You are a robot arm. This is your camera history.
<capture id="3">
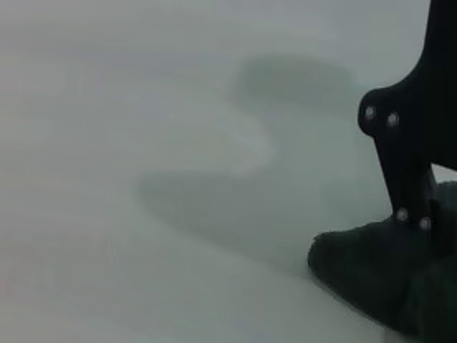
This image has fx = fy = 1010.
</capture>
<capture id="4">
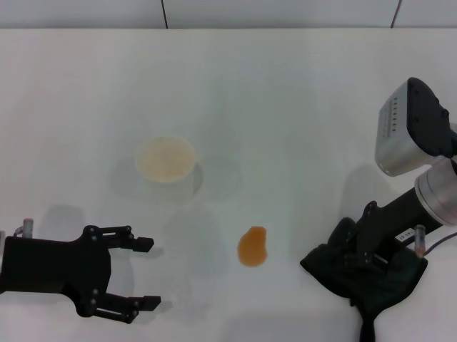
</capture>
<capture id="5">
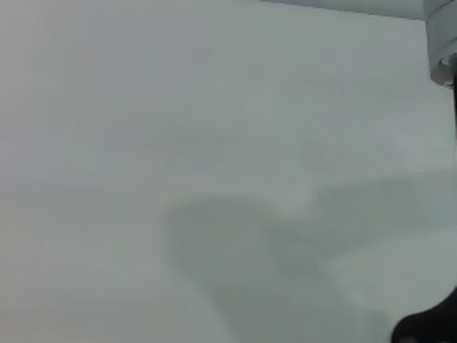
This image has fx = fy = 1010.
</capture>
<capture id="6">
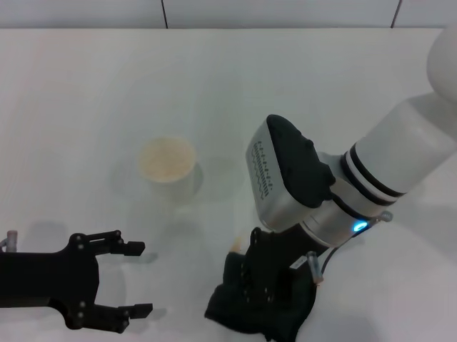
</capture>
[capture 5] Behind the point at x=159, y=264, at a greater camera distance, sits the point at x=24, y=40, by 0.300m.
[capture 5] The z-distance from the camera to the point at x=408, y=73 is 0.748m.
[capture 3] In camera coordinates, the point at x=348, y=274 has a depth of 0.395m.
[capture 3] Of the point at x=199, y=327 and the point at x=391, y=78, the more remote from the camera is the point at x=391, y=78.
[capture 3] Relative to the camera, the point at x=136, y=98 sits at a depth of 0.544m.
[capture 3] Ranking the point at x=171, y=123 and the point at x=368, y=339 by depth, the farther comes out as the point at x=171, y=123.
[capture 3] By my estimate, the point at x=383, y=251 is 0.401m from the camera.
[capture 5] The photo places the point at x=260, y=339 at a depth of 0.417m.
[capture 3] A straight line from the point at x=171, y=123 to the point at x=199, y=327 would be 0.172m long.
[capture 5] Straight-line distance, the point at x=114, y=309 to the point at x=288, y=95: 0.295m.
